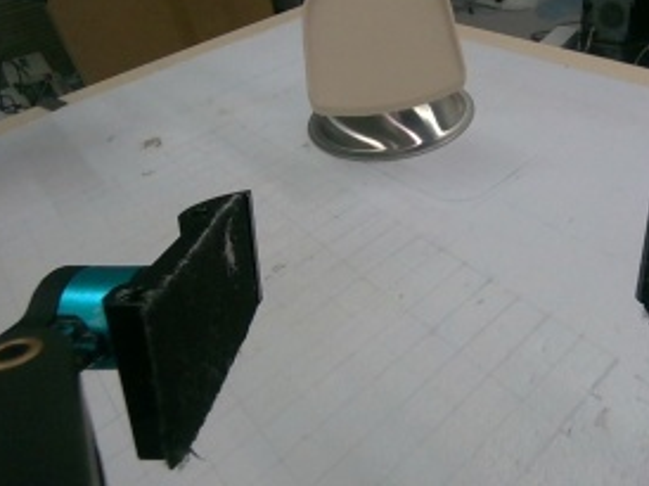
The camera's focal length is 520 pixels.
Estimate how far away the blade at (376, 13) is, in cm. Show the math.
Physical size ≈ 10.7 cm
Endpoints: (305, 25), (447, 3)
Size in pixels = √((447 − 305)² + (25 − 3)²) = 144 px
Depth = focal length × physical size ÷ size in pixels = 520 × 10.7 ÷ 144 = 38.6 cm
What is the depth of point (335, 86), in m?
0.394
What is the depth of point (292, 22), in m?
0.704
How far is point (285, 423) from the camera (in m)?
0.240
